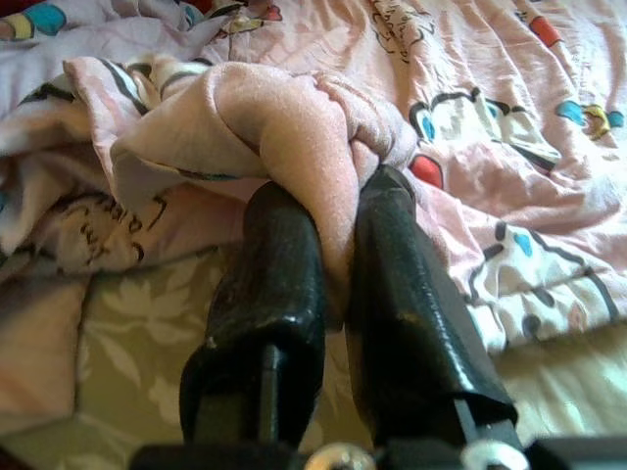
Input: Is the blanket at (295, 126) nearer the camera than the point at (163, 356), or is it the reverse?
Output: the blanket at (295, 126)
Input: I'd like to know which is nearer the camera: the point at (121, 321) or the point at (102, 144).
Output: the point at (102, 144)
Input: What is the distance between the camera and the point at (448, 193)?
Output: 39.3 cm
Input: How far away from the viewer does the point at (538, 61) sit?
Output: 56.1 cm
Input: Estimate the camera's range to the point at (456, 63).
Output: 52.8 cm
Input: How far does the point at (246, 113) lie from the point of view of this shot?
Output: 7.7 cm
